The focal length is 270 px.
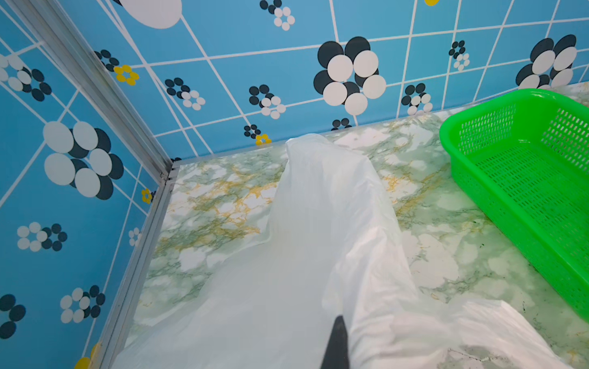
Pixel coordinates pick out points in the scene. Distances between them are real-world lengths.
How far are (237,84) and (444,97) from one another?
0.48 metres

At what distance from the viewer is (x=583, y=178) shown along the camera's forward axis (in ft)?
1.29

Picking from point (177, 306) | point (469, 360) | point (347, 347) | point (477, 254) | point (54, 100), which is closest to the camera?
point (347, 347)

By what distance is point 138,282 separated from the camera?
516mm

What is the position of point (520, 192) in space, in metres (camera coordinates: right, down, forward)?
(0.396, 0.015, 0.414)

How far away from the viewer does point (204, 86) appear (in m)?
0.59

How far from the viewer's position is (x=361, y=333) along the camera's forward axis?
3.17 inches

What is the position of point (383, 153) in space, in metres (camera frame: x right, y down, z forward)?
(0.192, -0.063, 0.555)

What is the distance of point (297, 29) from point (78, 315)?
0.56 metres

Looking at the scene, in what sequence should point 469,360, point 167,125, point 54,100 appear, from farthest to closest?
point 167,125, point 54,100, point 469,360

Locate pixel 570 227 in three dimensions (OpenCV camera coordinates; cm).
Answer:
(43.3, 6.5, 35.7)

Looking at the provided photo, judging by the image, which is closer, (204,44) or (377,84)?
(204,44)

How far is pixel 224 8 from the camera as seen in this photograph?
0.50 meters

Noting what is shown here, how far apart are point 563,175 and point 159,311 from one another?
70.7 centimetres

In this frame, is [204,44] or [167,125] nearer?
[204,44]

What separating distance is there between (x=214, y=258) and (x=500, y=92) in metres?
0.73

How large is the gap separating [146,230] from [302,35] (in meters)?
0.48

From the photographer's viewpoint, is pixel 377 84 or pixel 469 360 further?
pixel 377 84

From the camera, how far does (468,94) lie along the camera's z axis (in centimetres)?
60.4

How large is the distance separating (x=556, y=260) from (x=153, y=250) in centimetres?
62.1

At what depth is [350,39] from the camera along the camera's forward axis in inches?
20.71

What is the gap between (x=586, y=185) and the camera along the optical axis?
38.5 centimetres

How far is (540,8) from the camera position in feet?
1.54
